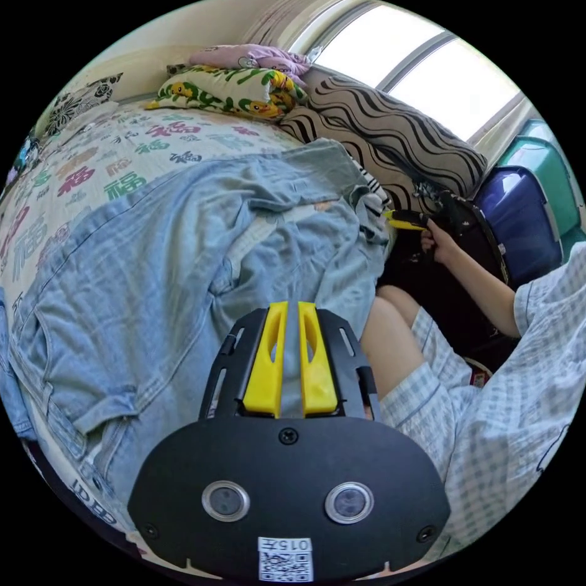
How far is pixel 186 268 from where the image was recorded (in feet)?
0.618

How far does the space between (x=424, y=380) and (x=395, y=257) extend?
64.0 cm

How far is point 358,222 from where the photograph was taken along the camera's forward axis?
45.8 cm

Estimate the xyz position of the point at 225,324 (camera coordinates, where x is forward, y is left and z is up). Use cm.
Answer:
(18.7, 7.6, -3.5)

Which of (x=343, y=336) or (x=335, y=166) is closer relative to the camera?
(x=343, y=336)

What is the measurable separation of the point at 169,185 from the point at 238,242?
0.179 meters

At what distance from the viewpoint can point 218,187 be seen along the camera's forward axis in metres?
0.279

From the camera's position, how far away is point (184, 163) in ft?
0.997

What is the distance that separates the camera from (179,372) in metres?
0.143

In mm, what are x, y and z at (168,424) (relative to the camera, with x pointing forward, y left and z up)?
(117, 126, -131)

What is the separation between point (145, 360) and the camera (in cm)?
13.5

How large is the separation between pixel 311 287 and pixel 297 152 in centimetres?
54.2

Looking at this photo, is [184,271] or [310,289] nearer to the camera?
[184,271]

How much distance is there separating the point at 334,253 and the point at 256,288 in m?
0.230

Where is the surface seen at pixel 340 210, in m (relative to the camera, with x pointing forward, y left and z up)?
(0.446, -0.133, 0.229)

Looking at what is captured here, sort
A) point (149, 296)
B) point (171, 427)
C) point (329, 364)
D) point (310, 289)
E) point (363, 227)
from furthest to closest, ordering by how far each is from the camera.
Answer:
point (363, 227) > point (310, 289) > point (149, 296) > point (171, 427) > point (329, 364)

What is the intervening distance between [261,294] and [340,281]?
0.166 metres

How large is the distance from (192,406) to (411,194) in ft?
3.530

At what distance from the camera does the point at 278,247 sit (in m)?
0.287

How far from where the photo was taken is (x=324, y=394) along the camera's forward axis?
0.207 feet

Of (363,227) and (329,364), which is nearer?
(329,364)

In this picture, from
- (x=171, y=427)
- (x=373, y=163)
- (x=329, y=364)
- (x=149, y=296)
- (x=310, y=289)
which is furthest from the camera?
(x=373, y=163)

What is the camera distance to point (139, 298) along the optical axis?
159 millimetres
